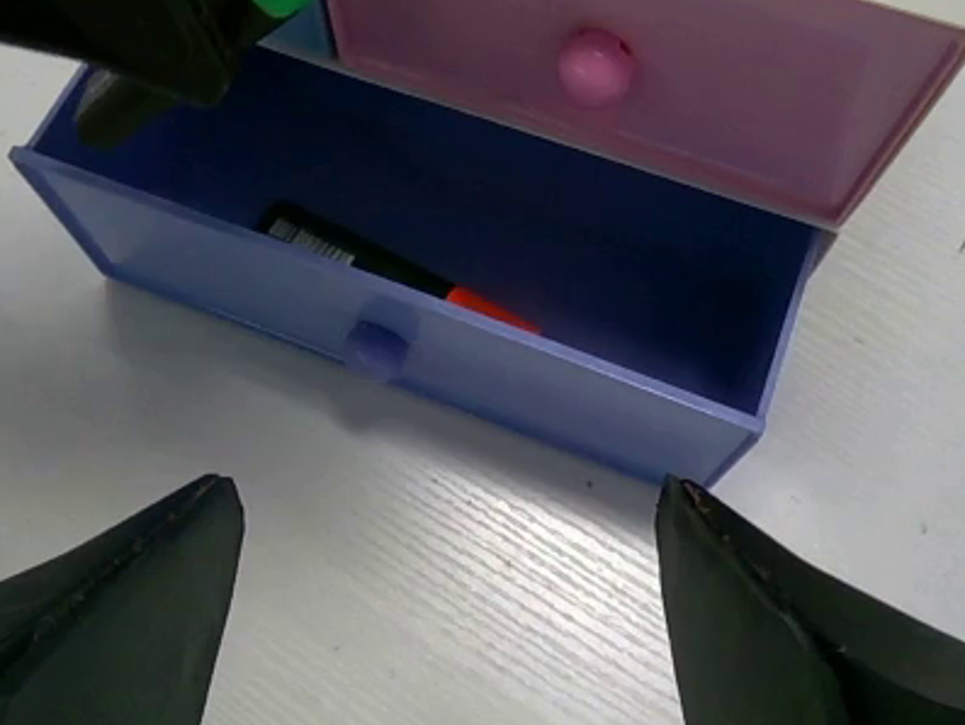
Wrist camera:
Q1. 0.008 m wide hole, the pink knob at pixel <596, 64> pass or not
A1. no

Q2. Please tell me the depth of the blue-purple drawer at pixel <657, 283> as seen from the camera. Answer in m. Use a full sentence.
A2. Seen from the camera, the blue-purple drawer at pixel <657, 283> lies at a depth of 0.343 m.

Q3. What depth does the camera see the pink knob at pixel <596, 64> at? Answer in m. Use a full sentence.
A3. Seen from the camera, the pink knob at pixel <596, 64> lies at a depth of 0.227 m.

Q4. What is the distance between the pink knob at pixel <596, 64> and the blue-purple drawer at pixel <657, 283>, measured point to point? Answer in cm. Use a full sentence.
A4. The direct distance between the pink knob at pixel <596, 64> and the blue-purple drawer at pixel <657, 283> works out to 12.7 cm.

